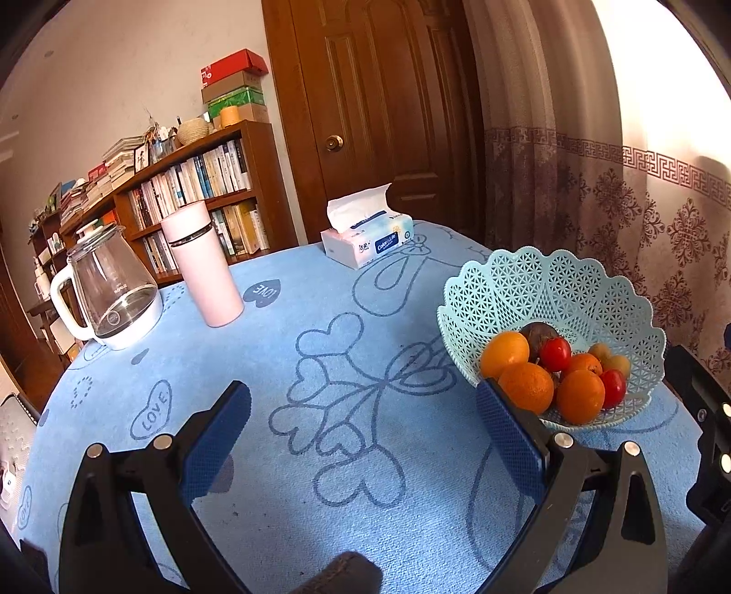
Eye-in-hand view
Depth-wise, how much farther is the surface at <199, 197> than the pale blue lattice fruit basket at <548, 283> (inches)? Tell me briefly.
Around 28.1 in deeper.
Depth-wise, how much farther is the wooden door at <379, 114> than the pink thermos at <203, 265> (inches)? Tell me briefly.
Around 24.8 in deeper.
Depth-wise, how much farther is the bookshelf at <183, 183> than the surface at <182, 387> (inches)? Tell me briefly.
Around 27.2 in deeper.
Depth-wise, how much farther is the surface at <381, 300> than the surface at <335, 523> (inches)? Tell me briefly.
Around 7.7 in deeper.
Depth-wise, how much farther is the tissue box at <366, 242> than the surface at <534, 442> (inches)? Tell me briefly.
Around 13.4 in deeper.
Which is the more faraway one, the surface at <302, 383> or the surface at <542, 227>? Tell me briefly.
The surface at <542, 227>, by depth.
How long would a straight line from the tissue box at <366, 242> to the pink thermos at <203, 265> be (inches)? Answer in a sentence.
That's roughly 8.9 in.
